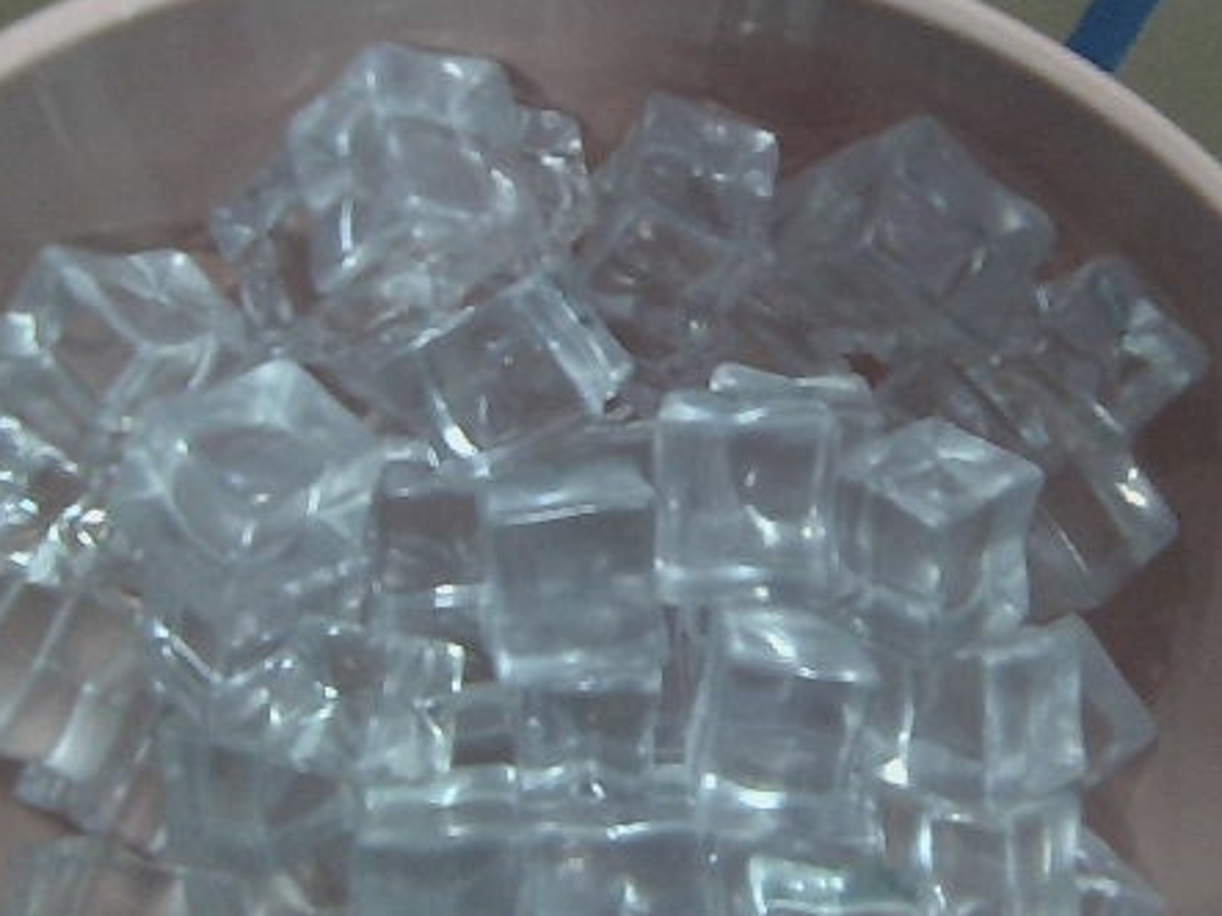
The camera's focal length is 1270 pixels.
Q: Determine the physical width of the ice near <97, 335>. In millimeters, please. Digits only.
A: 28
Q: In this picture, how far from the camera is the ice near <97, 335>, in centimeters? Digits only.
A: 15.7
